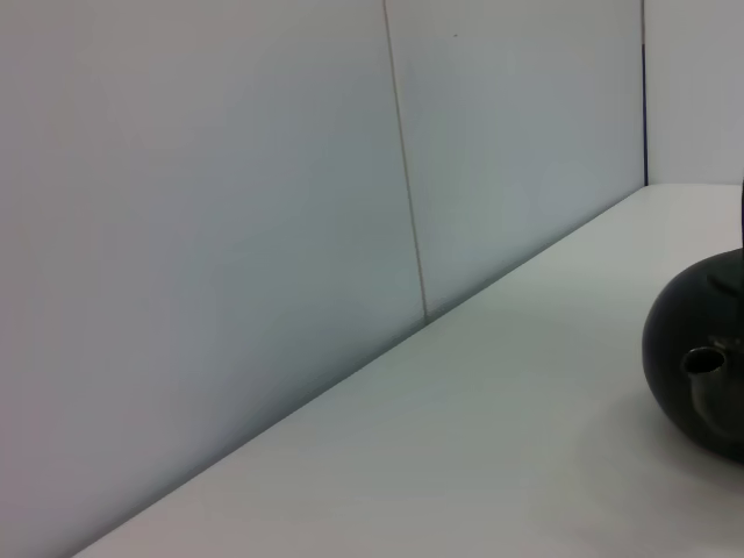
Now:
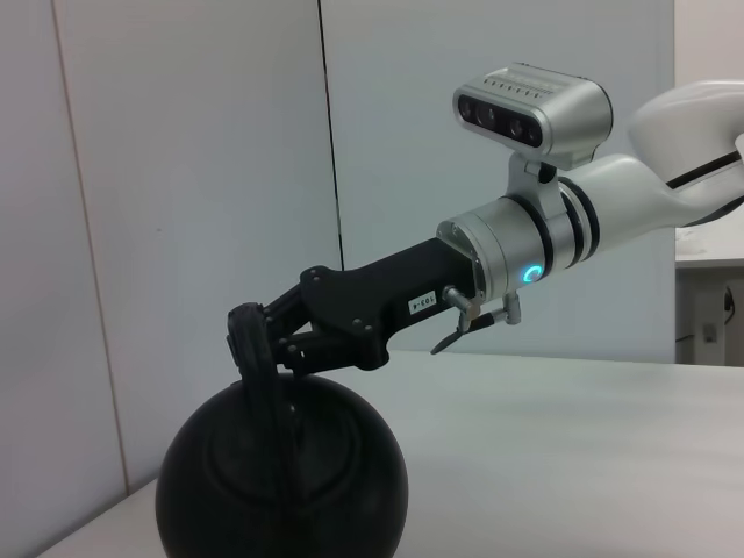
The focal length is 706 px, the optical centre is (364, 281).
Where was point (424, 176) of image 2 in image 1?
out of view
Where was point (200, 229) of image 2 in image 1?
[497, 35]
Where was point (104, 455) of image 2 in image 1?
[406, 280]
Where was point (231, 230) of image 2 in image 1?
[529, 37]
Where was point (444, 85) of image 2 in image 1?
out of view
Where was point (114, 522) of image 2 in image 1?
[421, 347]
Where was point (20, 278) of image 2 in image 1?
[328, 89]
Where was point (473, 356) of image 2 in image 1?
out of view
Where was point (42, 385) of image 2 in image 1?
[351, 205]
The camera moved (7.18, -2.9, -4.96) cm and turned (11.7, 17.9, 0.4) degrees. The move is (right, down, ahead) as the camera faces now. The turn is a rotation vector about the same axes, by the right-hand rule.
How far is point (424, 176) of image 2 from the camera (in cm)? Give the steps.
Match in image 1: out of view, so can't triangulate
Depth by eye ≈ 85.0 cm
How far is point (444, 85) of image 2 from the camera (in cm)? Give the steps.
Match in image 1: out of view, so can't triangulate
Depth by eye ≈ 81.5 cm
